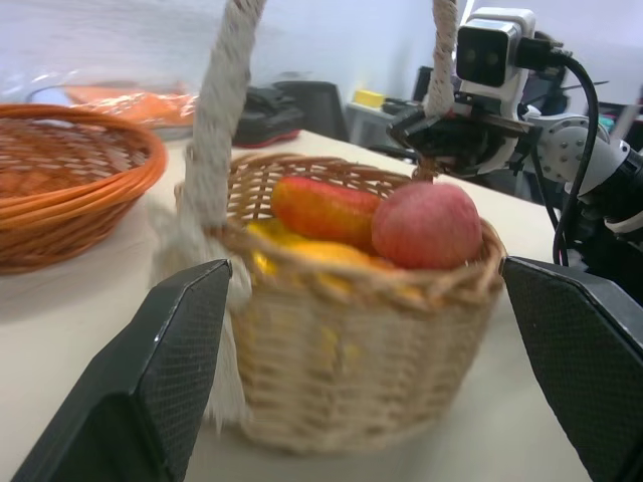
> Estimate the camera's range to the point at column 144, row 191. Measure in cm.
It's about 33.9 centimetres away.
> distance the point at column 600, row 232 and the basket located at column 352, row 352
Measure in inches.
Close to 13.3 inches.
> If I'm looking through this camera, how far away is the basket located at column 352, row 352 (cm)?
About 16.2 centimetres from the camera.
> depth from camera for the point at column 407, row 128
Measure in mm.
The depth is 286 millimetres.
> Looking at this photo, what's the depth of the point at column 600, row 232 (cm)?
That's 37.6 centimetres.
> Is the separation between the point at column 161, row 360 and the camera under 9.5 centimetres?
yes
